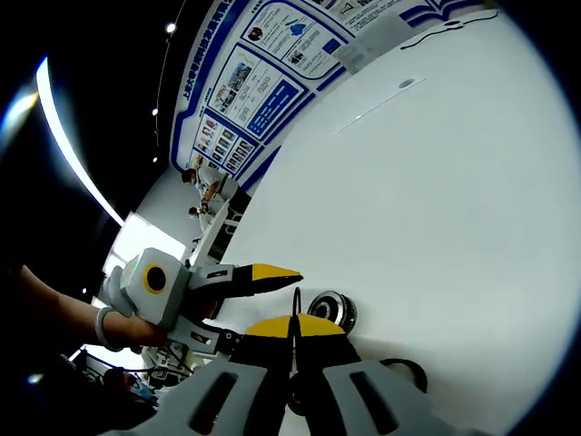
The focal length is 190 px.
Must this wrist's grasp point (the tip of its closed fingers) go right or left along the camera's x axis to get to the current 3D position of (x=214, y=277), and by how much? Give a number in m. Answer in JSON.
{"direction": "left", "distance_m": 0.086}

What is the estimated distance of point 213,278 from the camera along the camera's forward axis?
179mm

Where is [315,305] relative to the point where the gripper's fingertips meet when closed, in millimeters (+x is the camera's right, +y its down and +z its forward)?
(14, 8, 29)

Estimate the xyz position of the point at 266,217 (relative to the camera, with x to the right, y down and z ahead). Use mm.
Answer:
(-69, -17, 477)

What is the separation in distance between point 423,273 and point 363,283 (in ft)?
0.179

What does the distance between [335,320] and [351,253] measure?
73 mm

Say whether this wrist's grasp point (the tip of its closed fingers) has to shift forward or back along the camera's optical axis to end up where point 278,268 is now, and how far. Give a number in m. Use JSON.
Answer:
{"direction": "forward", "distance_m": 0.053}

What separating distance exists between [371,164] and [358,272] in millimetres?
148

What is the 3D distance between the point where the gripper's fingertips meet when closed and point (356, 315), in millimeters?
48

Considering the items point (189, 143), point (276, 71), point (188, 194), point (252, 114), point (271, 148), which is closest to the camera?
point (276, 71)

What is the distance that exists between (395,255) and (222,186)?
2.418 m

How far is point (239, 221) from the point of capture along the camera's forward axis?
7.385 ft

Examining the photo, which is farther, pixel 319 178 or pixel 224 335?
pixel 319 178

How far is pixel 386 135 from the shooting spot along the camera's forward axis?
9.32 inches

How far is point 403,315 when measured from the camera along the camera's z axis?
10.6cm

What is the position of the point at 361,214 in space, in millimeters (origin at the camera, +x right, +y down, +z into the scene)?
(74, -11, 201)

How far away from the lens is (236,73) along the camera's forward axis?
175.1 centimetres

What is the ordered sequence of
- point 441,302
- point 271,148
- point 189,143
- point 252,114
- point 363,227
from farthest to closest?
point 189,143 → point 271,148 → point 252,114 → point 363,227 → point 441,302

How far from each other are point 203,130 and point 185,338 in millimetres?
3442

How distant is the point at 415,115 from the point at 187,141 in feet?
12.840

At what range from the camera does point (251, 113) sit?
7.513 ft

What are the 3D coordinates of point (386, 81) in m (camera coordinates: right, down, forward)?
(0.236, -0.367, 0.348)

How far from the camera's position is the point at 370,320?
125 mm

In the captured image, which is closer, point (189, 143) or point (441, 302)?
point (441, 302)

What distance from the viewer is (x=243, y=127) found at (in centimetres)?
254.2

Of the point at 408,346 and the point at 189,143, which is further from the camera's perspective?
the point at 189,143

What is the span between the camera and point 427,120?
0.176m
